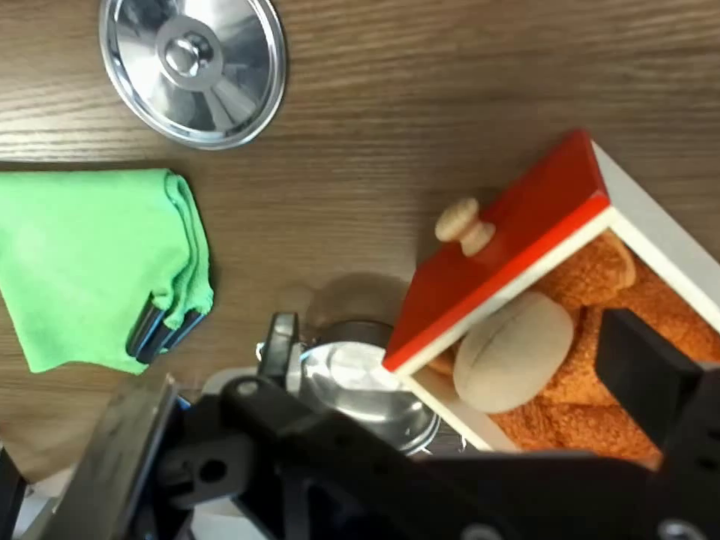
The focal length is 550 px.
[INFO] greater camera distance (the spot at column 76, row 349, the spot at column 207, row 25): spot at column 76, row 349
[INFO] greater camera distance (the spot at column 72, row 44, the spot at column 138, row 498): spot at column 72, row 44
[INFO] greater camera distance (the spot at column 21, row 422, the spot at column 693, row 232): spot at column 21, row 422
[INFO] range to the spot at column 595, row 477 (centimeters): 9.1
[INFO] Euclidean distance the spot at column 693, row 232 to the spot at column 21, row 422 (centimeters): 53.0
